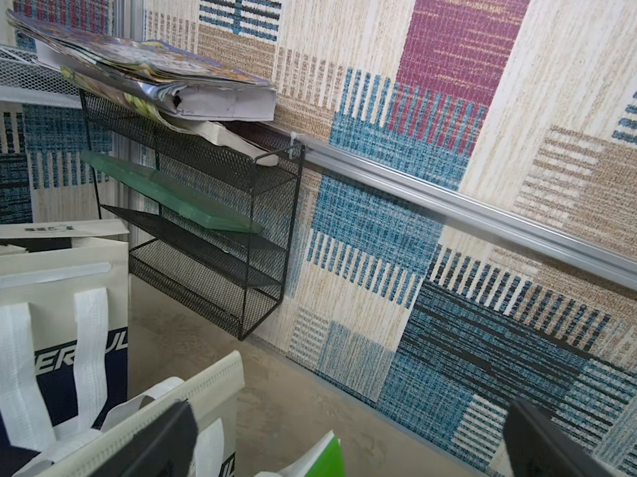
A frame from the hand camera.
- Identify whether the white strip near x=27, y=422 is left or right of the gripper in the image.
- Easy: left.
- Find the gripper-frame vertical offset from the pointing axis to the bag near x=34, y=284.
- Go 6.5 cm down.
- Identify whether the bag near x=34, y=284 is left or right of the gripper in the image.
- Easy: left.
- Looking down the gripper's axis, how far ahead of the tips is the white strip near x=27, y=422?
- Roughly 12.2 cm.
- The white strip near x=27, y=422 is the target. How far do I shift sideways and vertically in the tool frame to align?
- Go 28.4 cm left and 17.1 cm down.
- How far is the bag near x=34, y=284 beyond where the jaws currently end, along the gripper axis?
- Approx. 16.4 cm.
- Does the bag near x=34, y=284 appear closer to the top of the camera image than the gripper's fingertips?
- Yes.
